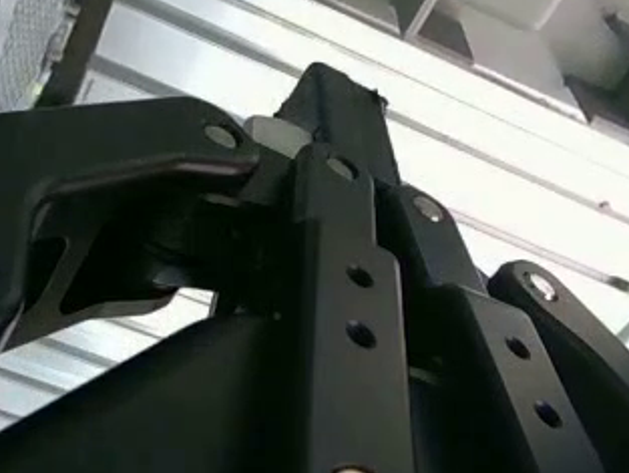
Input: From the camera, how far is the point at (x=437, y=103)?
Output: The camera is 39 centimetres from the point at (x=437, y=103).
Input: From the camera, how far is the point at (x=360, y=153)?
Output: The camera is 14 centimetres from the point at (x=360, y=153).
Input: From the camera, how far is the point at (x=3, y=131)?
Output: The camera is 9 centimetres from the point at (x=3, y=131).
Input: From the camera, how far is the point at (x=19, y=232)?
Output: The camera is 8 centimetres from the point at (x=19, y=232).
Input: From the camera, how far is the point at (x=234, y=439)?
Output: The camera is 8 centimetres from the point at (x=234, y=439).
Input: From the camera, how far is the point at (x=394, y=5)?
Output: The camera is 35 centimetres from the point at (x=394, y=5).
Input: The point at (x=525, y=204) is how far from the point at (x=437, y=103)?
Output: My estimate is 8 centimetres.
